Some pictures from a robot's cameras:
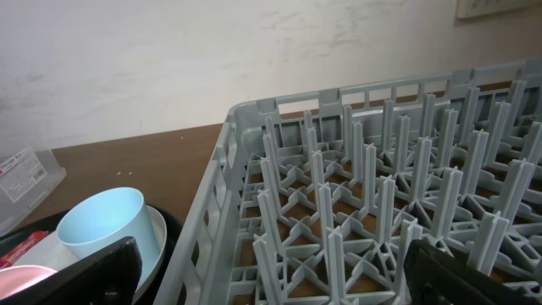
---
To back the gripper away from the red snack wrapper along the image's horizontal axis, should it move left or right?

right

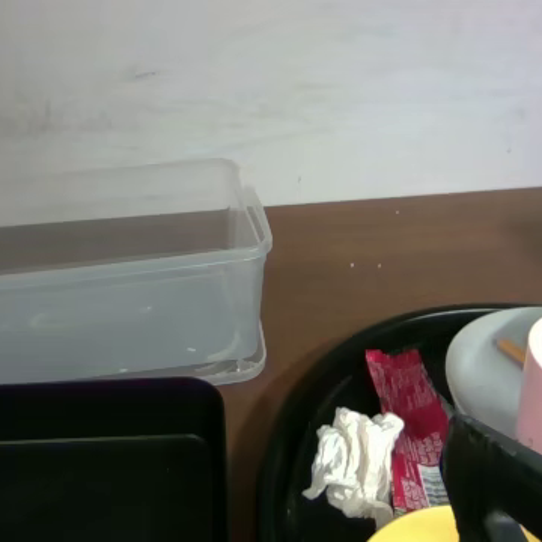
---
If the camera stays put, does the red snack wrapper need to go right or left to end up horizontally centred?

left

